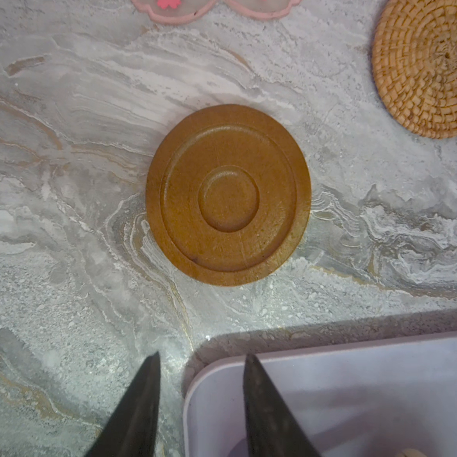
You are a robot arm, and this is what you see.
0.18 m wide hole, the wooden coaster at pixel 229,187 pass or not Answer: yes
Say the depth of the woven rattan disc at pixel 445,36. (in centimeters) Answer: I'd estimate 18.0 cm.
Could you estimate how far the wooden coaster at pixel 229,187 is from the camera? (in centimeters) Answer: About 17.5 cm from the camera.
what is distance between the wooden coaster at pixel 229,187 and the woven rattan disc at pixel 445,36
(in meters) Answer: 0.178 m or so.
